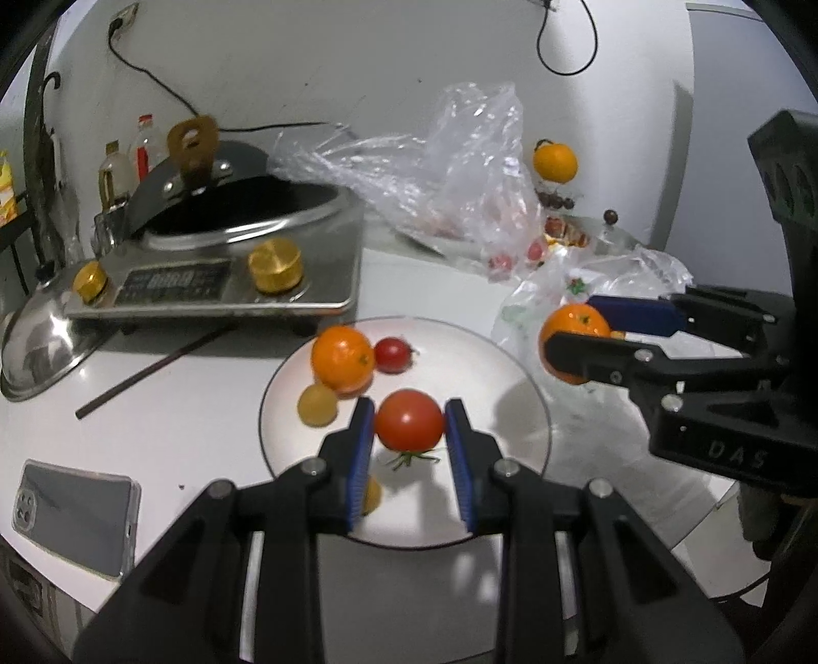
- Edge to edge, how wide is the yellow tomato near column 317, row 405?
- Approx. 1.0 in.
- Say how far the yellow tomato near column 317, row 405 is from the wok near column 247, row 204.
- Approx. 9.9 in.
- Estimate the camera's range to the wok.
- Approx. 11.7 in.
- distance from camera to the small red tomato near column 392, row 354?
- Approx. 8.9 in.
